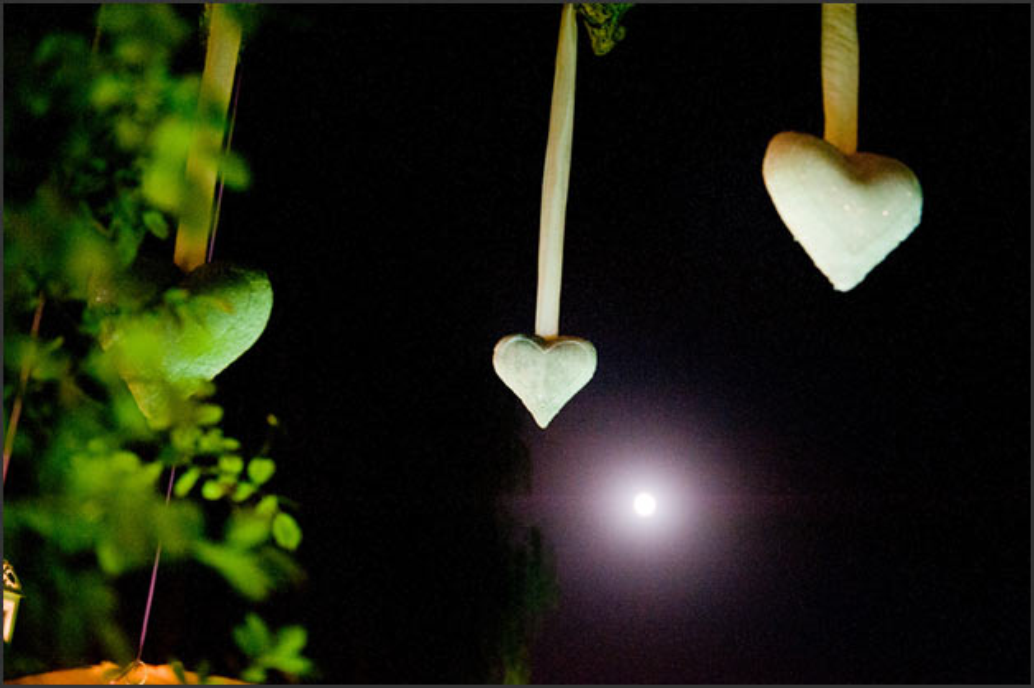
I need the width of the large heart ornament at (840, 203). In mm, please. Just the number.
100
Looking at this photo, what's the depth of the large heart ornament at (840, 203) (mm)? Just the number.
845
